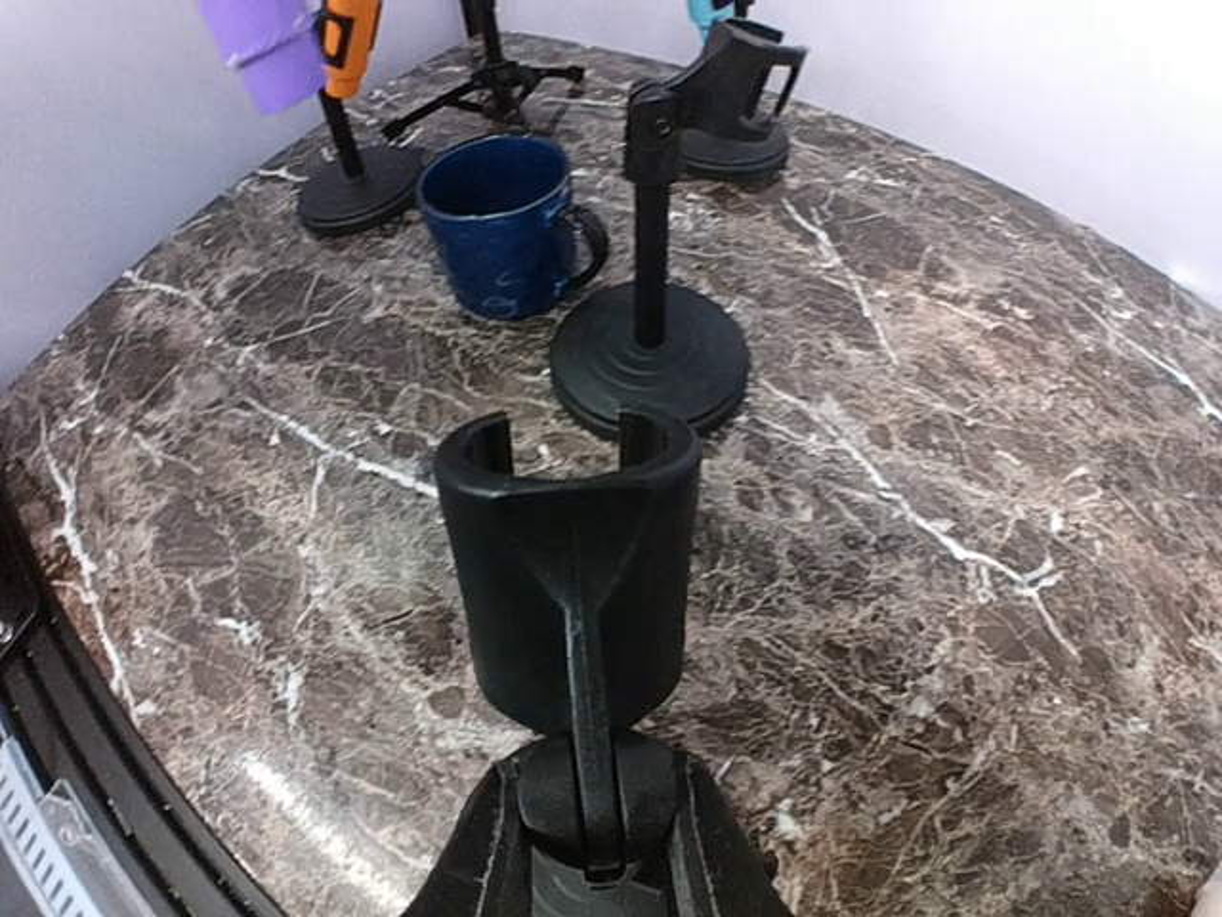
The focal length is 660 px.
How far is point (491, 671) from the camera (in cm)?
9.5
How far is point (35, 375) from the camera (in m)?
0.416
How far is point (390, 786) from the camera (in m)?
0.253
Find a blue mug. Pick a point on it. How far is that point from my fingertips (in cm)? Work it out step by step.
Where the fingertips would meet: at (595, 792), depth ≈ 9.4 cm
Blue mug: at (499, 230), depth ≈ 32.5 cm
Forward = object depth − fingertip depth = 32.5 − 9.4 = 23.1 cm
Right of the fingertips ≈ -4.9 cm
Down from the fingertips ≈ -17.2 cm
Straight-line distance = √(forward² + right² + down²) = √(23.1² + (-4.9)² + (-17.2)²) = 29.2 cm
